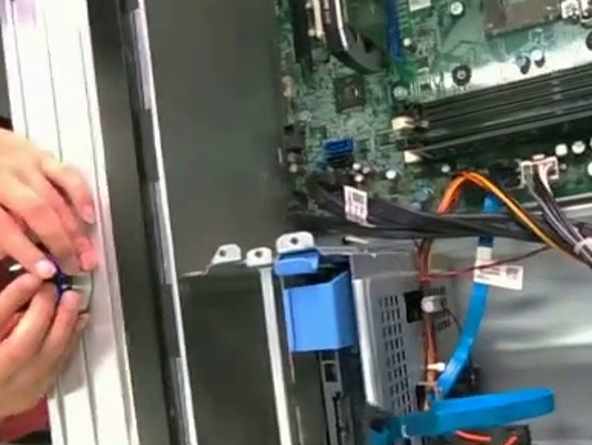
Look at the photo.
depth from camera for the point at (272, 309)
Answer in a sentence. -> Looking through the camera, the point at (272, 309) is about 257 mm away.
How far off is the point at (563, 324) from whoever took this picture? Answer in a sentence. -> The camera sees the point at (563, 324) at a depth of 340 mm.
Tell me the distance between the point at (437, 235) and the point at (78, 327). Answer in a sentence. -> The distance from the point at (437, 235) to the point at (78, 327) is 352 mm.
Given the point at (540, 26) and the point at (78, 327), return the one farther from the camera. Answer in a sentence. -> Measured from the camera, the farther of the point at (540, 26) and the point at (78, 327) is the point at (78, 327).
